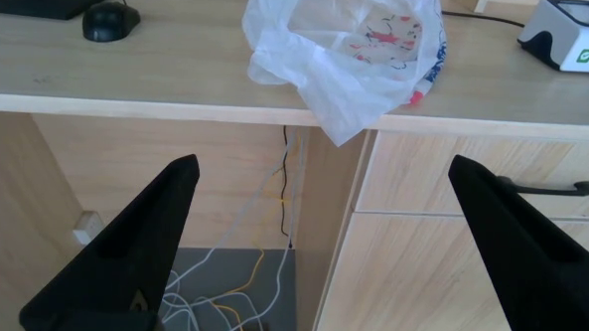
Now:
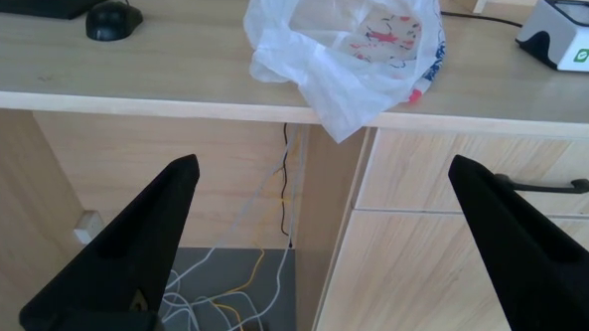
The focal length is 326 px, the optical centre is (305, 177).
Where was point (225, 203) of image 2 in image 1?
[225, 203]
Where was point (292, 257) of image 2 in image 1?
[292, 258]
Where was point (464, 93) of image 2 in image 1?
[465, 95]
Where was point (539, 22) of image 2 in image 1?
[542, 22]
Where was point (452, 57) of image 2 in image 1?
[453, 57]
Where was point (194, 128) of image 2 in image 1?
[193, 129]
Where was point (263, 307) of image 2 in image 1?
[263, 308]
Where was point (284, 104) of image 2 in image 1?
[283, 107]
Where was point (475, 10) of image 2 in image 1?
[476, 9]
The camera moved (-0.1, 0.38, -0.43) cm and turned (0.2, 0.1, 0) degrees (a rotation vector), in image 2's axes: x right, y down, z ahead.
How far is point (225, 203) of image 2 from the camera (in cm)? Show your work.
Match in image 1: (225, 203)
Lens distortion: small
Without the rotation = (225, 203) rotated by (-0.2, -0.1, 0) degrees = (224, 204)
Disparity in x = 224 - 225 = -1 px, too small to triangulate
Estimated depth ≈ 100.2 cm
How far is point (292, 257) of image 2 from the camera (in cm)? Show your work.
Match in image 1: (292, 258)
Lens distortion: small
Without the rotation = (292, 258) rotated by (-0.2, -0.1, 0) degrees = (291, 259)
Disparity in y = 259 - 257 = 2 px, too small to triangulate
Estimated depth ≈ 113.0 cm
